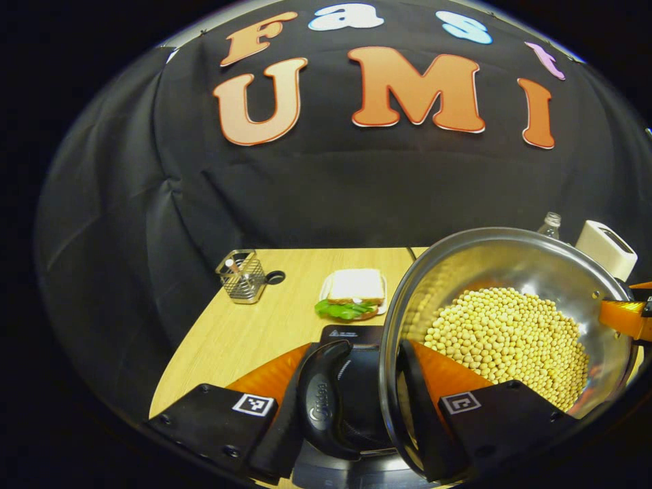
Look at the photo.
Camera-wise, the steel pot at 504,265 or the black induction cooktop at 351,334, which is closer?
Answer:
the steel pot
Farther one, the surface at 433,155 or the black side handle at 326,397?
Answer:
the surface at 433,155
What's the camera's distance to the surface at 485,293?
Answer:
19.0 centimetres
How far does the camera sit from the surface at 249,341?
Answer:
37.9 centimetres
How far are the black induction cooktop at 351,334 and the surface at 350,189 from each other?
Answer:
44.3 centimetres
